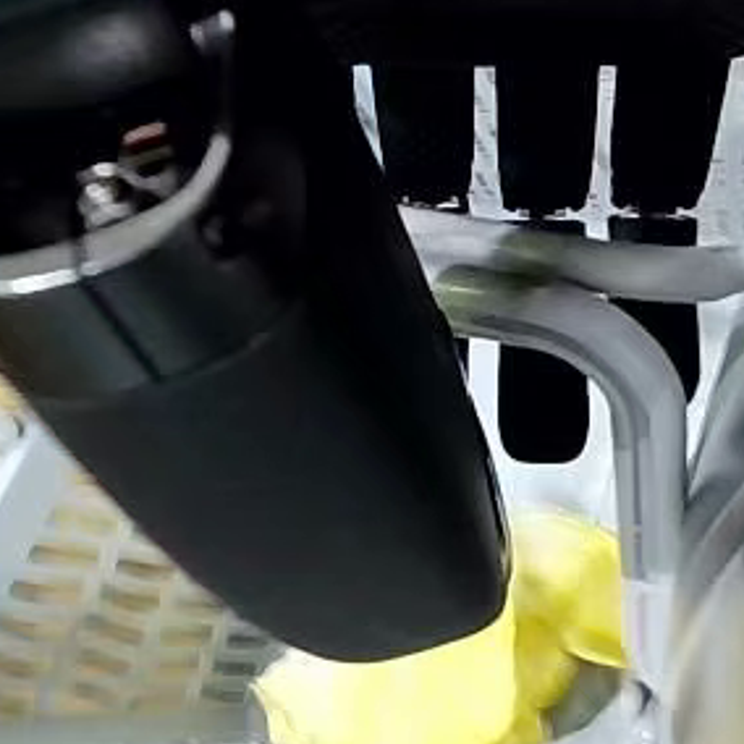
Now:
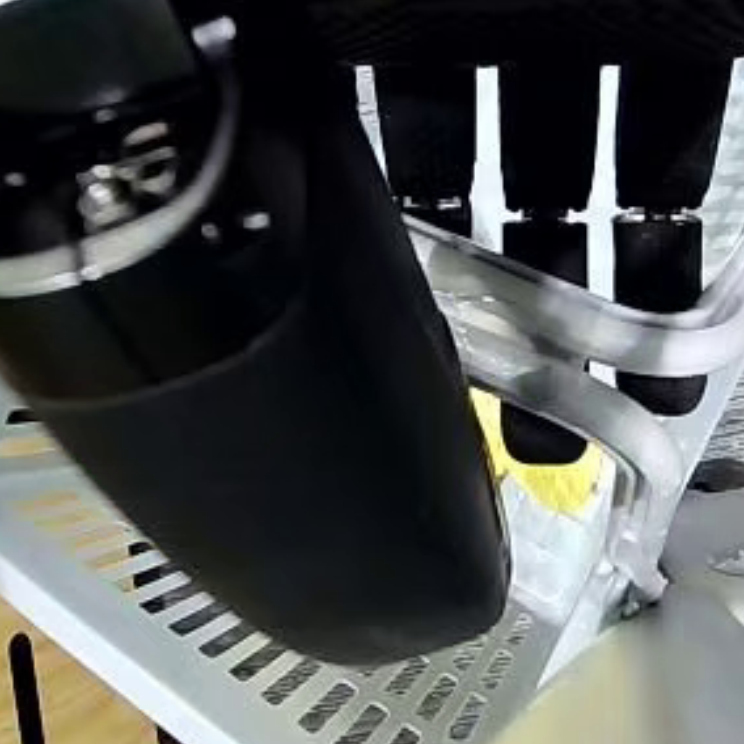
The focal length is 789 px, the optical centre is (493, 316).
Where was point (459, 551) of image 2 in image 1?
on the gripper
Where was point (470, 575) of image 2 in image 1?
on the gripper
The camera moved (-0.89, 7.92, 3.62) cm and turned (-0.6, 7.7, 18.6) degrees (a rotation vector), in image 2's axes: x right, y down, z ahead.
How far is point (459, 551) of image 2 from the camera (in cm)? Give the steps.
Match in image 1: it moves with the camera, so can't triangulate
Estimated depth ≈ 8.7 cm
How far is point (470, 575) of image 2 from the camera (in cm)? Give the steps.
Match in image 1: it moves with the camera, so can't triangulate
Estimated depth ≈ 9.1 cm
